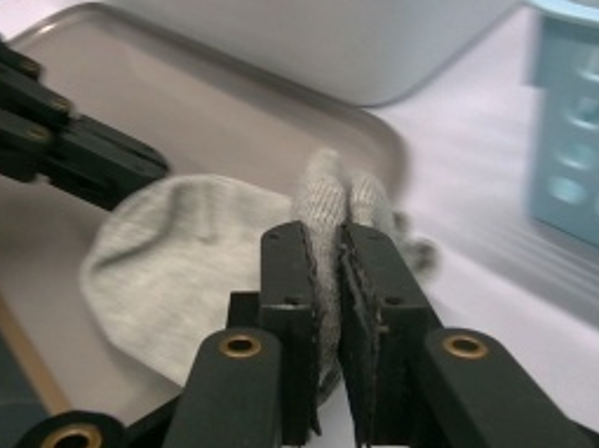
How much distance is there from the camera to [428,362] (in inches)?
2.68

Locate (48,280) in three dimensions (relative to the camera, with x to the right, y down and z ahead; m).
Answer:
(-0.106, 0.024, 0.209)

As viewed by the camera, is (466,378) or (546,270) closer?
(466,378)

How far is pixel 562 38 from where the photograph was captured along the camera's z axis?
131 millimetres

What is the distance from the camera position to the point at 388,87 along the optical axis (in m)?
0.23

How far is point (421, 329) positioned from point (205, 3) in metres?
0.25

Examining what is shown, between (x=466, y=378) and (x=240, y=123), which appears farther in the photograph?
(x=240, y=123)

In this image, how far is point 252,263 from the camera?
7.18 inches

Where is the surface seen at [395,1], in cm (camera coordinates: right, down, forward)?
(3.7, -8.7, 20.1)

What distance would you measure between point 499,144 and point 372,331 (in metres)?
0.16

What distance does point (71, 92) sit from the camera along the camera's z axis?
1.008 feet

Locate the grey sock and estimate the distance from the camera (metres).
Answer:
[179,256], 0.186 metres

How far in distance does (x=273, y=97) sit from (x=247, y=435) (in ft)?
0.75

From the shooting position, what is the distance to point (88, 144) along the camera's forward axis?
0.586 feet

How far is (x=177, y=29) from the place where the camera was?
12.52 inches

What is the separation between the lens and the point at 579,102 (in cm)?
14.1
